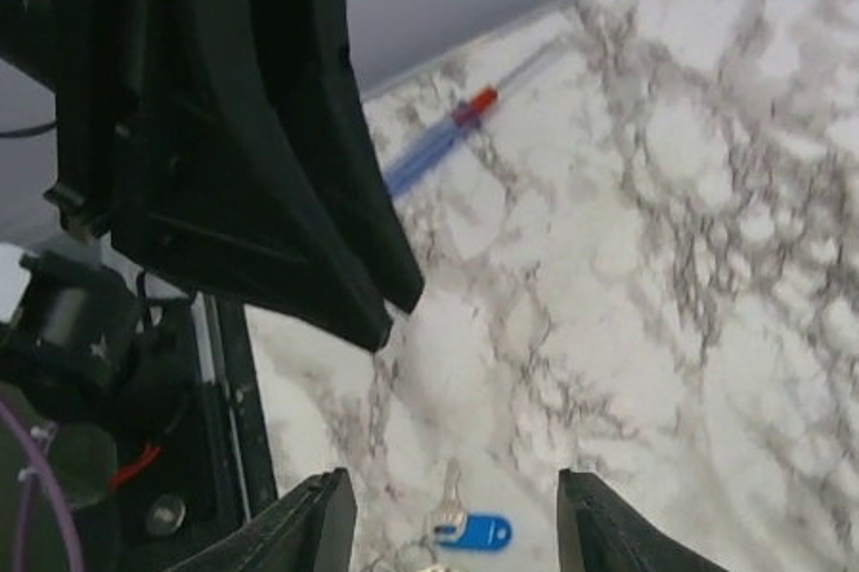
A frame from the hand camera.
Question: Is the Euclidean distance from the gripper fingertips to the silver key at most 50 centimeters?
Answer: Yes

Question: The blue tag left or right of gripper?
Answer: Right

